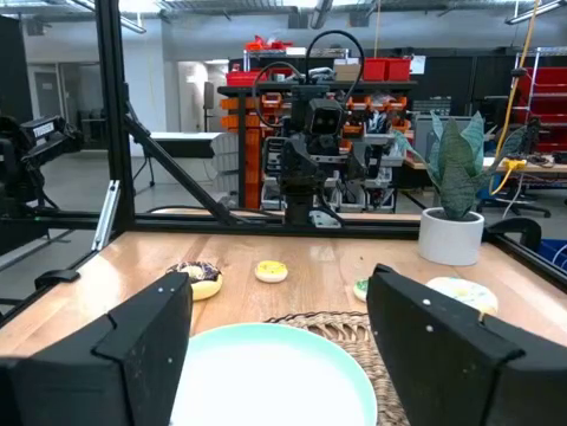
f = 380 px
Is the donut at pixel (206, 277) less than 60 centimetres from where the fingers end? Answer yes or no.
Yes.
